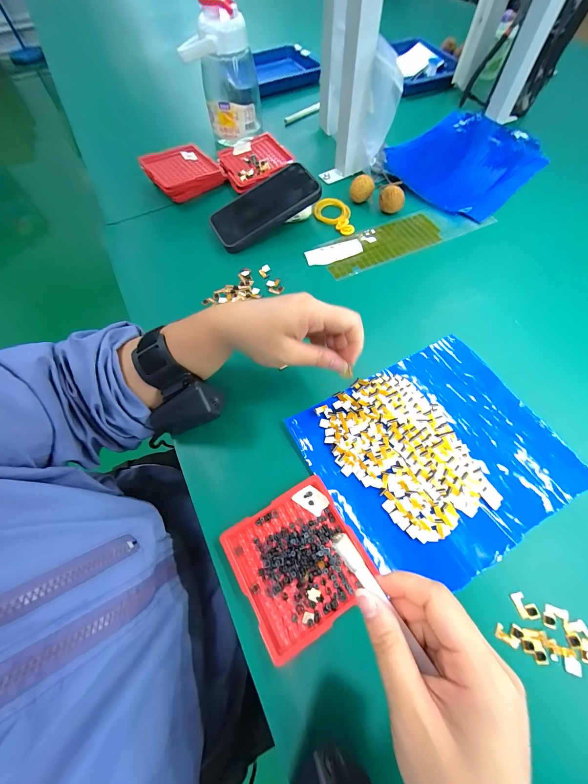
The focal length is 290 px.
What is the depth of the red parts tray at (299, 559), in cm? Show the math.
Edges: (245, 517), (321, 637)
Actual size parallel to the image plane ≈ 11.8 cm
Size in pixels = √((321 - 245)² + (637 - 517)²) = 142 px
Distance = focal length × actual size / size in pixels = 290 × 11.8 / 142 = 24.1 cm
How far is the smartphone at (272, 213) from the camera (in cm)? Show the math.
Edges: (218, 239), (313, 176)
Actual size parallel to the image plane ≈ 16.1 cm
Size in pixels = √((313 - 218)² + (239 - 176)²) = 114 px
Distance = focal length × actual size / size in pixels = 290 × 16.1 / 114 = 41.0 cm
